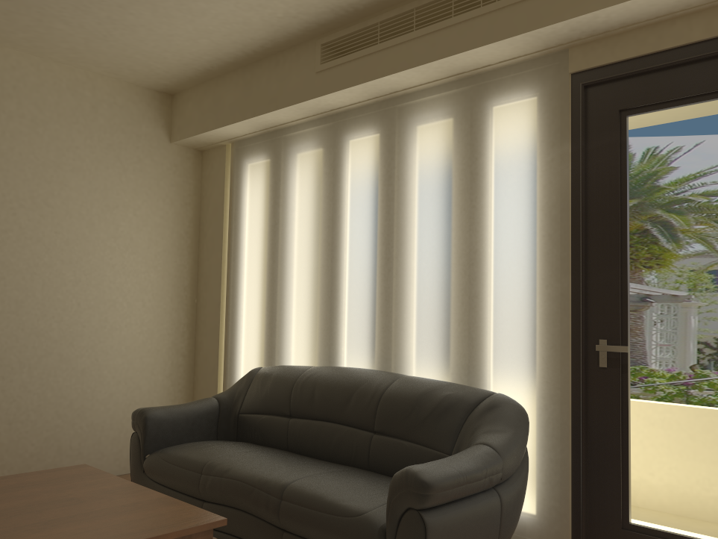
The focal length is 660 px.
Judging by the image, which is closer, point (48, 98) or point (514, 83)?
point (514, 83)

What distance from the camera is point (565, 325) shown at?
10.6 ft

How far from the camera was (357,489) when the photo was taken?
9.69 feet

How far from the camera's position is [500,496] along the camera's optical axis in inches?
113

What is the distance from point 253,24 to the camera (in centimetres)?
406

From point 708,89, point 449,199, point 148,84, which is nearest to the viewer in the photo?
point 708,89

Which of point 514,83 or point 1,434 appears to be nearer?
point 514,83

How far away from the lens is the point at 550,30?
3.13m

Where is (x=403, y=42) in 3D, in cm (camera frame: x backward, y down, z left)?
(-370, -127, -25)

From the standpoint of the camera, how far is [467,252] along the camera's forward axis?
365 centimetres

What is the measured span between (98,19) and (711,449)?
4.04 metres

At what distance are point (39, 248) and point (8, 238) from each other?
214 mm

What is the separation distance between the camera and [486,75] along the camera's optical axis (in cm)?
364

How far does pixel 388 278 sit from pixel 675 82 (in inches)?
73.4

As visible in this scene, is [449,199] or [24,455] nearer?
[449,199]

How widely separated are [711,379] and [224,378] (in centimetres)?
350

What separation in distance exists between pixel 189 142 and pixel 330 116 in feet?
4.73

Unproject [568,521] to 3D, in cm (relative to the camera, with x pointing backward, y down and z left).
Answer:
(-315, 120, -100)

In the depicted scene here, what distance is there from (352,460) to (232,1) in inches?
104

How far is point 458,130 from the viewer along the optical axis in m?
3.75

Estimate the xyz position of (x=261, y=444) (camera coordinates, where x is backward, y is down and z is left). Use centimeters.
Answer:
(-408, 108, 60)

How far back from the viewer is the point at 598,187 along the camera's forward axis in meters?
3.20

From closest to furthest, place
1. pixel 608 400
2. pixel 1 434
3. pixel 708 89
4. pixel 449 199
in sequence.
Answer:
pixel 708 89
pixel 608 400
pixel 449 199
pixel 1 434
